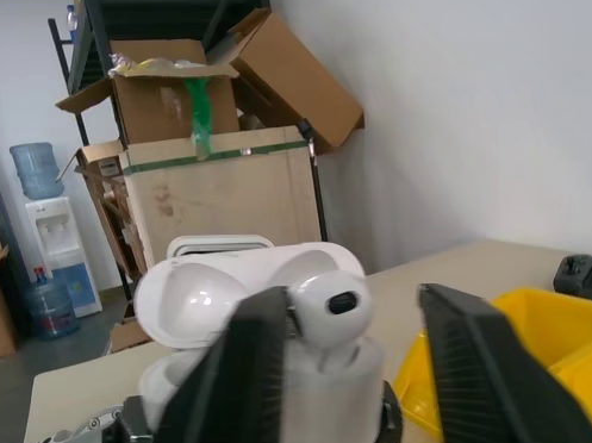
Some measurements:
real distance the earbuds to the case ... 3 cm
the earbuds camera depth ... 10 cm
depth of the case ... 11 cm
